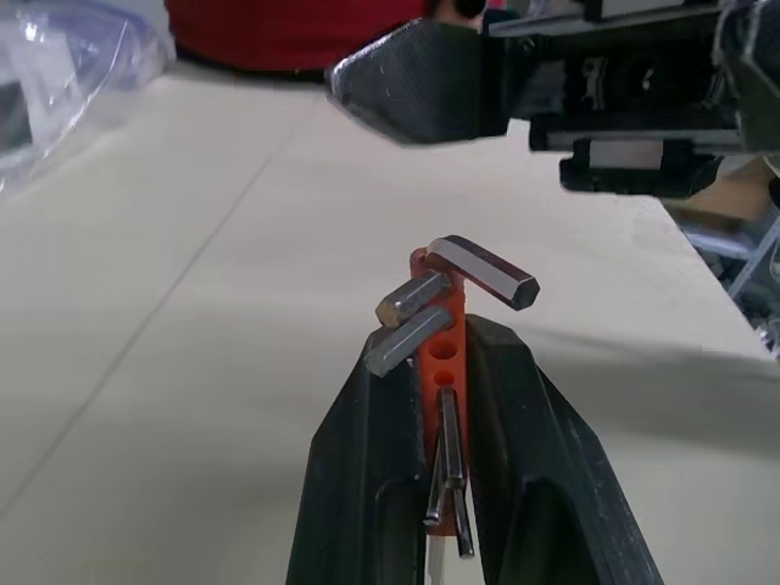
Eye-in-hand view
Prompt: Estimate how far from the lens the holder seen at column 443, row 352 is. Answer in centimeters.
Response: About 8.0 centimeters.

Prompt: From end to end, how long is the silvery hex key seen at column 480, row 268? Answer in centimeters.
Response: About 2.0 centimeters.

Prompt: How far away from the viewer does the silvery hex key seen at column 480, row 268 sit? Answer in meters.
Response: About 0.078 meters.

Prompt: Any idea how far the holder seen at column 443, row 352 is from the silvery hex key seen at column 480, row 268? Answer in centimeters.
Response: About 1.5 centimeters.

